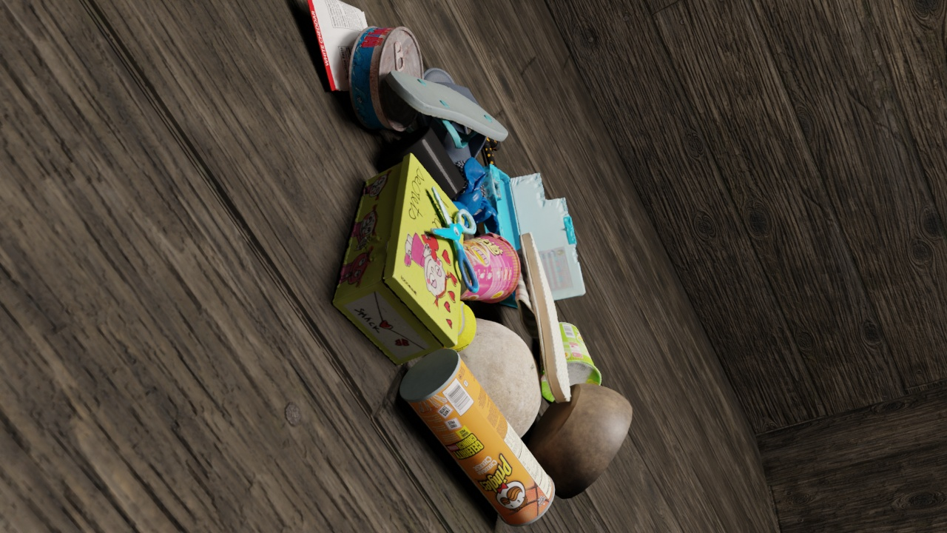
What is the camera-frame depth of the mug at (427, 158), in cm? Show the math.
Edges: (382, 150), (464, 187)
Real size across the line of sight ≈ 12.1 cm
Size in pixels = √((464 - 382)² + (187 - 150)²) = 90 px
Focal length ≈ 680 px
Distance from the camera = focal length · real size / size in pixels = 680 · 12.1 / 90 = 91.4 cm
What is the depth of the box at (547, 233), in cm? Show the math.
Edges: (485, 167), (583, 294)
Real size across the line of sight ≈ 26.5 cm
Size in pixels = √((583 - 485)² + (294 - 167)²) = 160 px
Distance from the camera = focal length · real size / size in pixels = 680 · 26.5 / 160 = 112.6 cm
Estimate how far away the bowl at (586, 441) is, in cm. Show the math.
Edges: (618, 392), (546, 472)
Real size across the line of sight ≈ 14.6 cm
Size in pixels = √((618 - 546)² + (472 - 392)²) = 108 px
Distance from the camera = focal length · real size / size in pixels = 680 · 14.6 / 108 = 91.9 cm
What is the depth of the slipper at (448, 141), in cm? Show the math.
Edges: (441, 69), (478, 224)
Real size across the line of sight ≈ 24.7 cm
Size in pixels = √((478 - 441)² + (224 - 69)²) = 159 px
Distance from the camera = focal length · real size / size in pixels = 680 · 24.7 / 159 = 105.6 cm
